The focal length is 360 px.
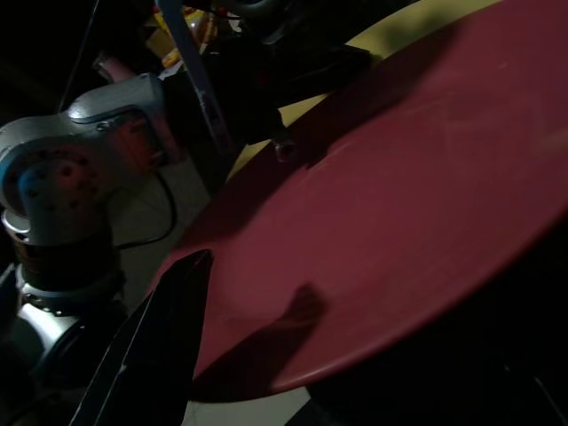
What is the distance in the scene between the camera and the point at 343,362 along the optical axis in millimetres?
64

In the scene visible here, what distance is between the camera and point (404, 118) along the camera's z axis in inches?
6.23

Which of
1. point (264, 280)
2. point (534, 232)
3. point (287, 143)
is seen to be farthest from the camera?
point (287, 143)

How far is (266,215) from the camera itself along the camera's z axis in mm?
185

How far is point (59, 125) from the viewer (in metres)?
0.204

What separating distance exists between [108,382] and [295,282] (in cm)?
6.9

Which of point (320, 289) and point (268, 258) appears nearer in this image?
point (320, 289)

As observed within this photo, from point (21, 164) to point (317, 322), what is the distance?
7.40 inches

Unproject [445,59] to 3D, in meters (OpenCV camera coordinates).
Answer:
(0.073, -0.063, 0.157)

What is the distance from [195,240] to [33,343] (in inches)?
5.69

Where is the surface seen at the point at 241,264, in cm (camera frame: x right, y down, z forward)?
(-1.8, 2.8, 16.3)

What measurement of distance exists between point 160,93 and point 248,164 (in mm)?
71

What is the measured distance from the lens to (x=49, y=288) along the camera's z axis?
0.240 m

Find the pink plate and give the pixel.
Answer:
(400,204)

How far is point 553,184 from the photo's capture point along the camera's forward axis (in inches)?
2.62

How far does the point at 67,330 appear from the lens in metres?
0.243

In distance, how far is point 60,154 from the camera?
0.199 m

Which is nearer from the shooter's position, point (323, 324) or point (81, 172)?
point (323, 324)
